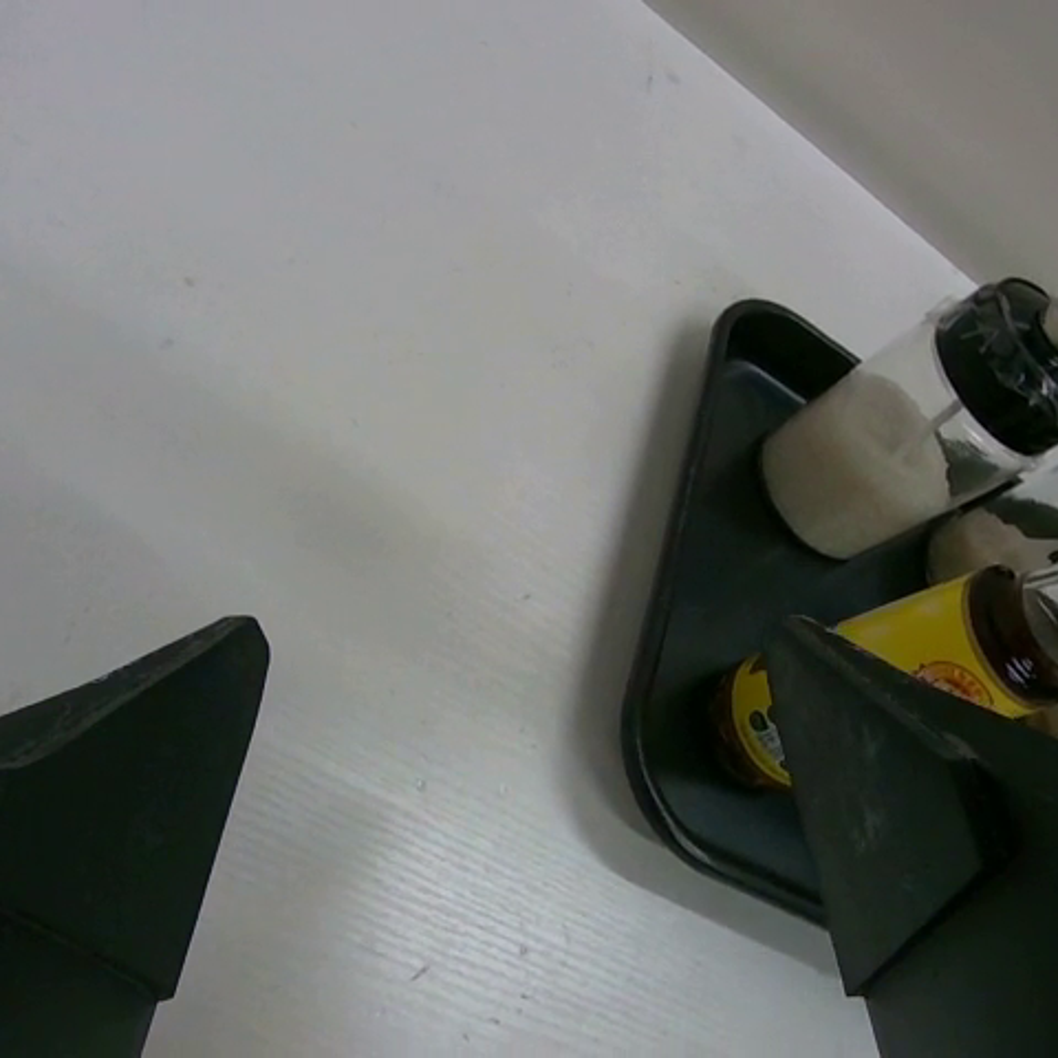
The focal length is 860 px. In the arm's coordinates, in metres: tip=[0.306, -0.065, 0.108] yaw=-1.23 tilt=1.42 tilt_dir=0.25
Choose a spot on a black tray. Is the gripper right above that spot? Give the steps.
Black tray: at (735, 571)
Spot straight below the gripper: (334, 764)
Gap right in the picture ≈ 0.141 m
Gap up in the picture ≈ 0.089 m
Picture right, in the arm's axes = (cos(yaw), sin(yaw)) = (cos(-1.23), sin(-1.23)) = (0.334, -0.942)
Picture up, in the arm's axes = (-sin(yaw), cos(yaw)) = (0.942, 0.334)
Move = gap right · picture right + gap up · picture up = 0.141 · (0.334, -0.942) + 0.089 · (0.942, 0.334) = (0.131, -0.103) m
Goal = tip + move = (0.306, -0.065) + (0.131, -0.103) = (0.437, -0.168) m
Length of the move = √(0.131² + (-0.103)²) = 0.167 m
Lined up (within 0.02 m)? 0.167 ≥ 0.02, so no
